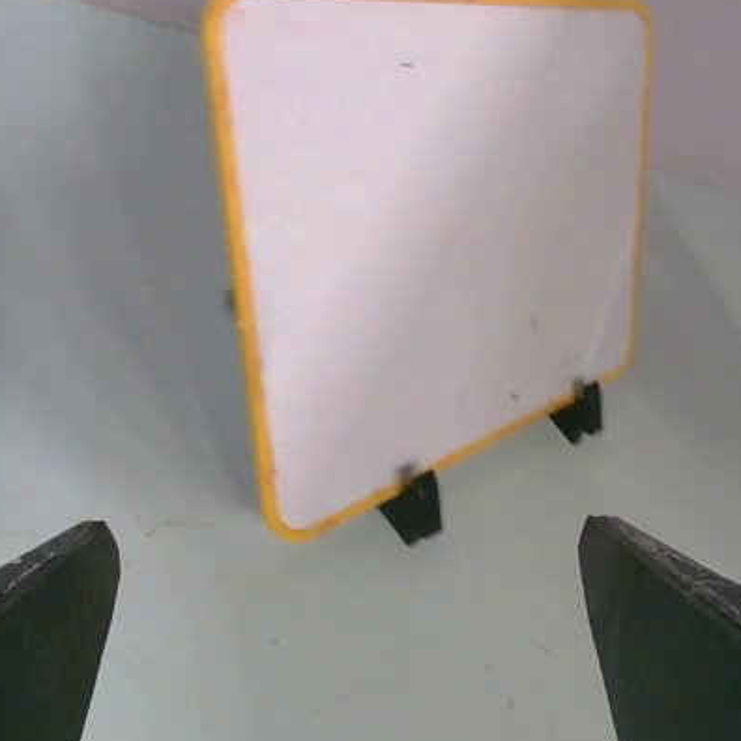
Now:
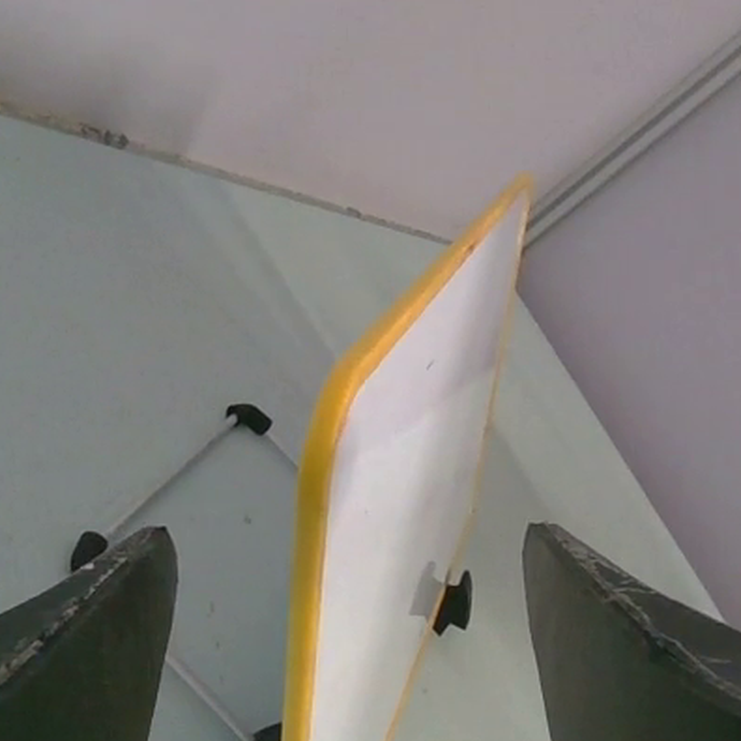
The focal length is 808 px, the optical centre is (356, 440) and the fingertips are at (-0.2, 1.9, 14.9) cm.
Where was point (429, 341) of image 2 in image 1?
[399, 27]
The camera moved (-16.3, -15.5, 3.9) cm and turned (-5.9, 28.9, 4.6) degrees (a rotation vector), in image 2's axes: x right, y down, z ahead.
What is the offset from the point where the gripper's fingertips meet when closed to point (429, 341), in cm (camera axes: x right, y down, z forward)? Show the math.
In image 1: (399, 27)
Lens distortion: small
Without the rotation = (399, 27) rotated by (5.9, -28.9, -4.6) degrees = (-94, -131)
Parallax in x = -94 − 429 = -523 px
Pixels from centre = -94 − 356 = -450 px
Depth = (focal length × move right − pixels from centre × move ahead) ÷ parallax = (808 × (-16.3) − (-450) × 3.9) ÷ (-523) = (-13170.4 − (-1755)) ÷ (-523) = -11415.4 ÷ (-523) = 21.8 cm
Right of the camera = (x − centre x) × depth ÷ focal length = (429 − 356) × 21.8 ÷ 808 = 2.0 cm
Down from the camera = (y − centre y) × depth ÷ focal length = (341 − 440) × 21.8 ÷ 808 = -2.7 cm
Offset = (right, down, depth) − fingertips = (2.0, -2.7, 21.8) − (-0.2, 1.9, 14.9) = (2.2, -4.6, 6.9) cm
Between the fingers? no
